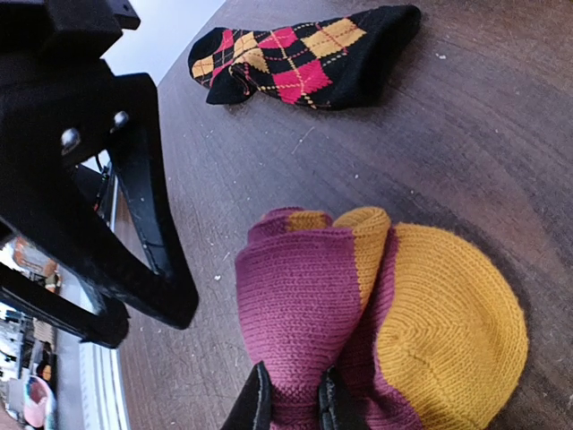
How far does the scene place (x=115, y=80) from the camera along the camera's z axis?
7.0 cm

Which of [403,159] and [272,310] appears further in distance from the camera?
[403,159]

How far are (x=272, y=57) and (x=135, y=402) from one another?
0.905 ft

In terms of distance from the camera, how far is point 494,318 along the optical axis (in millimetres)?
65

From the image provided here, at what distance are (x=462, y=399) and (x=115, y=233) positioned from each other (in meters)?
0.397

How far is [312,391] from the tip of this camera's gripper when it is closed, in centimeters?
2.2

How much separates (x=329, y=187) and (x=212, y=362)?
0.106 meters

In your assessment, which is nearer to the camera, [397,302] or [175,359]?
[397,302]

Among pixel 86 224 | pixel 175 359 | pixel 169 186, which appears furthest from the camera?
pixel 169 186

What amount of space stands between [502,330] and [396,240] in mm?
42

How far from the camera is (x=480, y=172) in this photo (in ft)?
0.296

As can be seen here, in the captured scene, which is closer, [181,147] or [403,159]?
[403,159]

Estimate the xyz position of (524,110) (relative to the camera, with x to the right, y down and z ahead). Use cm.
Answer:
(8.5, -3.7, 8.4)

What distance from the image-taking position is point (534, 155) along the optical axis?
0.078 meters

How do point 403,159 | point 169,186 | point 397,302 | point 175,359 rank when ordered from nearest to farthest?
1. point 397,302
2. point 403,159
3. point 175,359
4. point 169,186

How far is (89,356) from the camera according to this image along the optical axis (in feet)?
0.883

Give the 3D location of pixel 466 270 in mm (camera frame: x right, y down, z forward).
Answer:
(49, 16, 74)

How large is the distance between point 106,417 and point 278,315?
0.262m

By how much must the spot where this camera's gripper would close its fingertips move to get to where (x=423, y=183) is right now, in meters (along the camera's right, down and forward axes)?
(0.047, -0.065, 0.012)

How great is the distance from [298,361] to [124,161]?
0.080m

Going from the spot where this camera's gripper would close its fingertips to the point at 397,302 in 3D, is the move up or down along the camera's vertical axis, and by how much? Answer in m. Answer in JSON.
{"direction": "up", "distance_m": 0.030}

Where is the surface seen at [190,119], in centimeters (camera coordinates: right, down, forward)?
(-10.4, -9.6, 29.2)

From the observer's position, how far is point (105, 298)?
0.097m

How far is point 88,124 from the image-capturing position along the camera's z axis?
0.064 m

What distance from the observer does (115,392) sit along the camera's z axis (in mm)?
205

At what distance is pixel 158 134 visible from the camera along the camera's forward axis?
9.1cm

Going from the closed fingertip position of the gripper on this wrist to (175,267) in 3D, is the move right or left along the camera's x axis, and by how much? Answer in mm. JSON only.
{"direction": "left", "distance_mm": 38}
